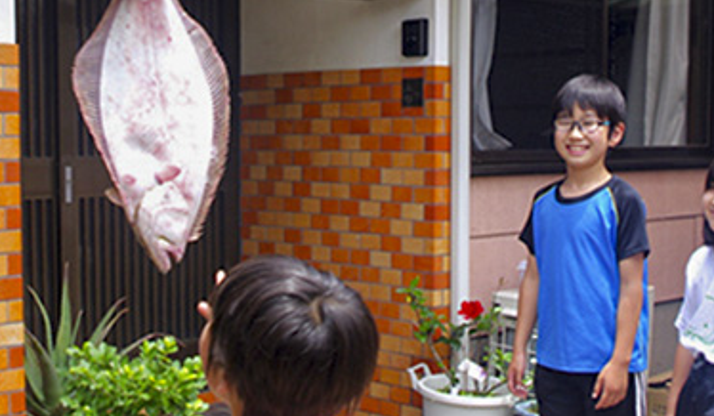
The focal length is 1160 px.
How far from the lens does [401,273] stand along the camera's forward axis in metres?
5.71

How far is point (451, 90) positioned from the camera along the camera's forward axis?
18.4 ft

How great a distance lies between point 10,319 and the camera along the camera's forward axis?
377 centimetres

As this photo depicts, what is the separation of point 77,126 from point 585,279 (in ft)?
8.86

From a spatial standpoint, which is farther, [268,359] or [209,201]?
[209,201]

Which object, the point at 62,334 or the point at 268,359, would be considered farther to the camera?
the point at 62,334

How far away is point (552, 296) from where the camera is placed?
13.2 ft

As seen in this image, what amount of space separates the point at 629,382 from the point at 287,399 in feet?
7.95

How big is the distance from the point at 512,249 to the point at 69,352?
264 cm

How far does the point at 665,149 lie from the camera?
23.7 ft

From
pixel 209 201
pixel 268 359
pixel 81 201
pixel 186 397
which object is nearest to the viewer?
pixel 268 359

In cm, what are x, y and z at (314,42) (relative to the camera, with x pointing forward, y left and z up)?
(609, 23, 86)

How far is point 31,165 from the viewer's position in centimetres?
533

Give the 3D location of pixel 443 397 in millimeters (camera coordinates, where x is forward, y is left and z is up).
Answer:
(5118, -375, -830)

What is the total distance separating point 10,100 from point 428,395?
7.76 ft

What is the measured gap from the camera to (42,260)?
5.43 meters

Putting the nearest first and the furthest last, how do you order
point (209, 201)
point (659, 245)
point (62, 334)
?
point (209, 201)
point (62, 334)
point (659, 245)

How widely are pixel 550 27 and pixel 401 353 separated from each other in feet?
6.59

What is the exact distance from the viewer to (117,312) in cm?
575

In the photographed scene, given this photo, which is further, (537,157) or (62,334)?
(537,157)

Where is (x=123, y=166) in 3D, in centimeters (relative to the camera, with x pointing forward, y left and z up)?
(198, 40, 7)

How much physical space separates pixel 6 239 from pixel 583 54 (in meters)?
3.80

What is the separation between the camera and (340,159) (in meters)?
6.00
